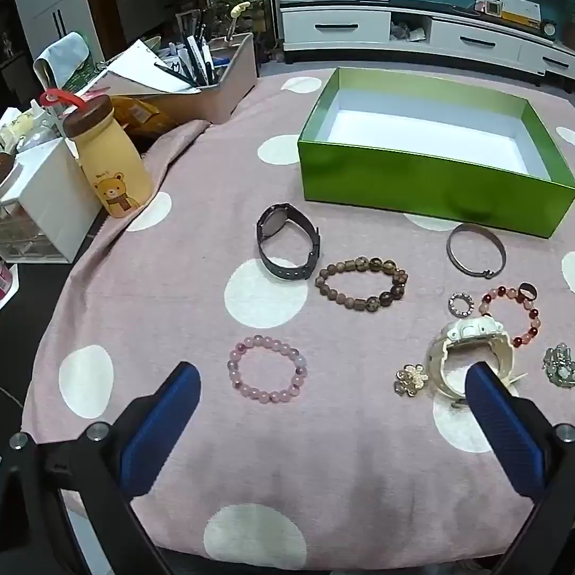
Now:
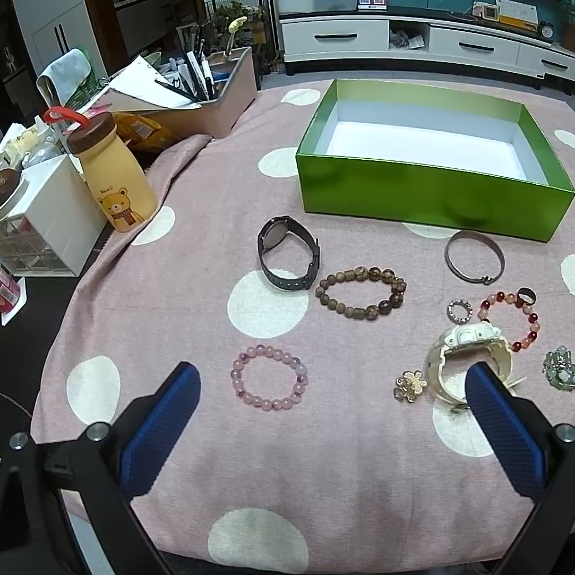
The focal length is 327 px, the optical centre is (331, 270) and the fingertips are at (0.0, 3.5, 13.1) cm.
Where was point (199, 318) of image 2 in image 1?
[196, 307]
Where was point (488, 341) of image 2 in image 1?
[490, 335]
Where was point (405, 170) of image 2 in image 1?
[409, 161]
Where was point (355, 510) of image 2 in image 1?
[355, 506]
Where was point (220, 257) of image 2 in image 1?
[218, 244]
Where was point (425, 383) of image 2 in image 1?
[426, 377]
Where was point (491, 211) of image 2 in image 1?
[495, 205]
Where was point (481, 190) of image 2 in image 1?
[486, 184]
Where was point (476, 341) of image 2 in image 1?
[479, 336]
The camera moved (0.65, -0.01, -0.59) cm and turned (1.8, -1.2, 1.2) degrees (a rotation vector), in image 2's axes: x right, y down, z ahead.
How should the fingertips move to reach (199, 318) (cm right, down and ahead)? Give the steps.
Same point in image 1: (196, 307)
Lens distortion: small
Without the rotation = (196, 307) rotated by (-1.8, 1.2, -1.2) degrees = (204, 320)
Shift in x = 204 - 199 = 5 px, too small to triangulate
Estimated depth: about 27.3 cm
Right of the camera: about -11.8 cm
Down from the camera: about 4.3 cm
Offset = (right, down, depth) - fingertips = (-11.8, 4.3, 27.3) - (0.0, 3.5, 13.1) = (-11.8, 0.8, 14.2) cm
Between the fingers? no
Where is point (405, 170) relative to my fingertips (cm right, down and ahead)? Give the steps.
Same point in image 1: (409, 161)
Lens distortion: small
Without the rotation = (409, 161) rotated by (-1.8, 1.2, -1.2) degrees = (413, 170)
Shift in x = 413 - 405 = 8 px, too small to triangulate
Estimated depth: about 27.5 cm
Right of the camera: about 6.6 cm
Down from the camera: about -8.8 cm
Offset = (right, down, depth) - fingertips = (6.6, -8.8, 27.5) - (0.0, 3.5, 13.1) = (6.6, -12.3, 14.4) cm
Between the fingers? no
